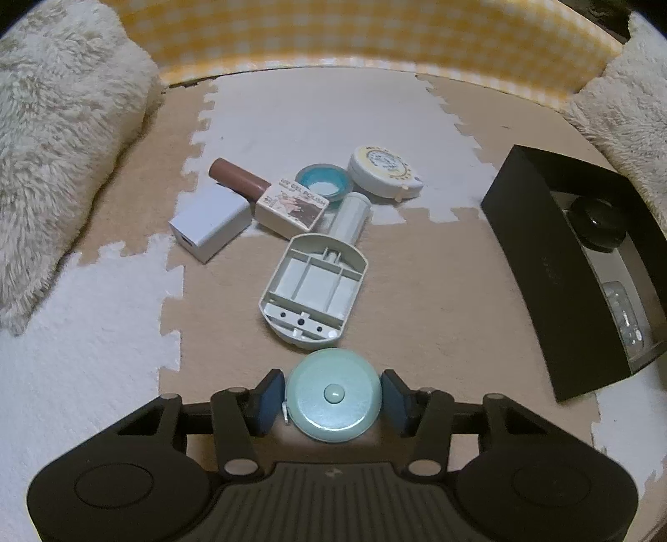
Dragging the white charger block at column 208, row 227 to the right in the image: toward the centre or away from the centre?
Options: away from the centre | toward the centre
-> toward the centre
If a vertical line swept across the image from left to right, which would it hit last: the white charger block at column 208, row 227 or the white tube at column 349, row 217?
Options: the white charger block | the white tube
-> the white tube
